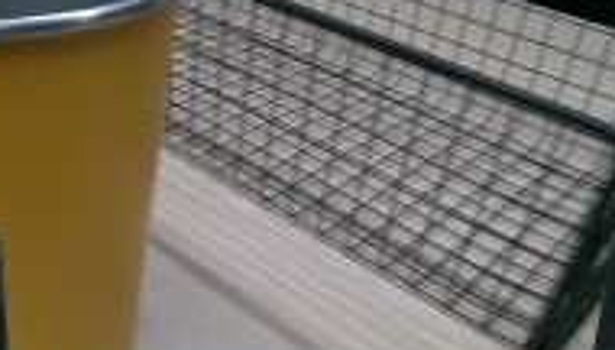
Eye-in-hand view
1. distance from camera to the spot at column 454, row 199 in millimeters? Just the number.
290
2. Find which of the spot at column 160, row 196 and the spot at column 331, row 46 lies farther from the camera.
spot at column 331, row 46
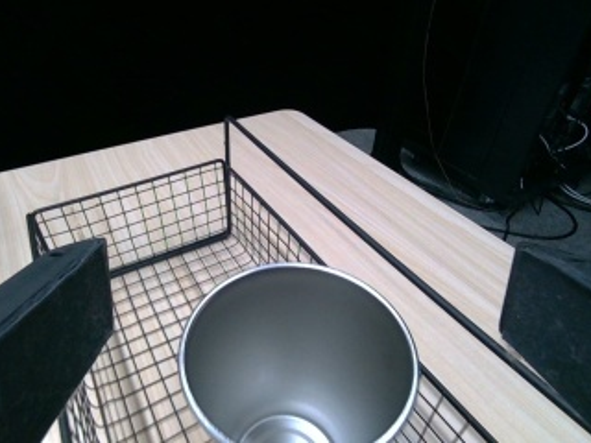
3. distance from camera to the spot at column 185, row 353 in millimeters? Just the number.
140
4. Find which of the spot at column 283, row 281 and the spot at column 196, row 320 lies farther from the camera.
spot at column 283, row 281
